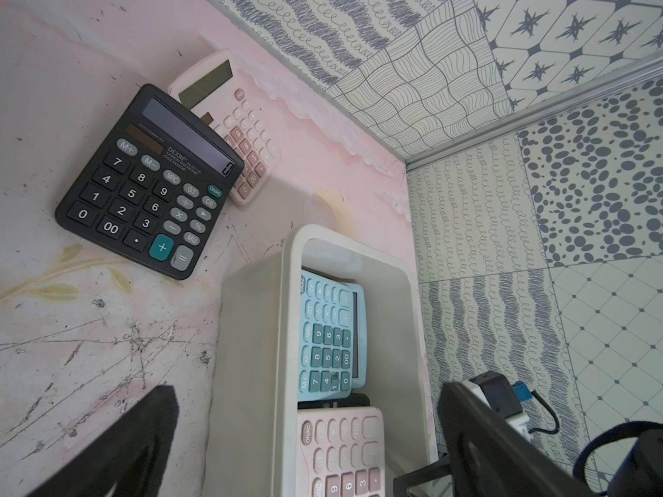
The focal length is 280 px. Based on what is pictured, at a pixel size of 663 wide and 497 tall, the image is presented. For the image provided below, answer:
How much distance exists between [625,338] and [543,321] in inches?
4.54

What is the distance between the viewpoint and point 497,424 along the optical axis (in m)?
0.08

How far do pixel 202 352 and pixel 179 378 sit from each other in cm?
3.0

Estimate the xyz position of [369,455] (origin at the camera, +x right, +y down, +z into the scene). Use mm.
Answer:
(37, 197, 293)

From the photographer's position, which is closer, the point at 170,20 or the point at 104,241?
the point at 104,241

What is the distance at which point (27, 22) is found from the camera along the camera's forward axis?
0.692 feet

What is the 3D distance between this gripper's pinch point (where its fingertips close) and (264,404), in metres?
0.13

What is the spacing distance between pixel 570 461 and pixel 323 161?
0.72m

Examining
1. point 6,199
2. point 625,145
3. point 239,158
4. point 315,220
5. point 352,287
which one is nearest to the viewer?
point 6,199

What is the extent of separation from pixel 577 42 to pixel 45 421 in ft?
2.87

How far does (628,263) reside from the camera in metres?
0.58

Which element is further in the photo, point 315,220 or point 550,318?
point 550,318

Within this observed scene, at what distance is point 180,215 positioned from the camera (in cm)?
26.8

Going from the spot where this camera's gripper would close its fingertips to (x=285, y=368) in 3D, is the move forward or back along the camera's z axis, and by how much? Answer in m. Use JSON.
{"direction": "forward", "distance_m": 0.092}

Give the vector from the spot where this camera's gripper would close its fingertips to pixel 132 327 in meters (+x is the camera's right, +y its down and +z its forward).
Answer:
(-0.172, 0.019, 0.143)

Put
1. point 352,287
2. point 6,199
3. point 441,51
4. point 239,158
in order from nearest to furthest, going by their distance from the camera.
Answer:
1. point 6,199
2. point 239,158
3. point 352,287
4. point 441,51

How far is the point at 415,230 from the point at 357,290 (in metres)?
0.54

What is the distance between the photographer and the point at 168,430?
8.8cm

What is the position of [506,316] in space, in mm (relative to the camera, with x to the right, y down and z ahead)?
(401, 145, 686)

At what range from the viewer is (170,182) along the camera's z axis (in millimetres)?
263

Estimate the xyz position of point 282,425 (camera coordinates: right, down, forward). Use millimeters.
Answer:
(-32, 106, 179)

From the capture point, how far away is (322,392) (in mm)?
290

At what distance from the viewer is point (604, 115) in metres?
0.63

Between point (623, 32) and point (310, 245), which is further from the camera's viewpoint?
point (623, 32)

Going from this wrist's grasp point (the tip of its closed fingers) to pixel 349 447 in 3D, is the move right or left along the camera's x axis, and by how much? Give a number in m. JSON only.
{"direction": "right", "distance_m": 0.025}

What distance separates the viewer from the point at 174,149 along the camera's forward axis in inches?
10.53

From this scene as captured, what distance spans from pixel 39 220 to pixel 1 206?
0.02m
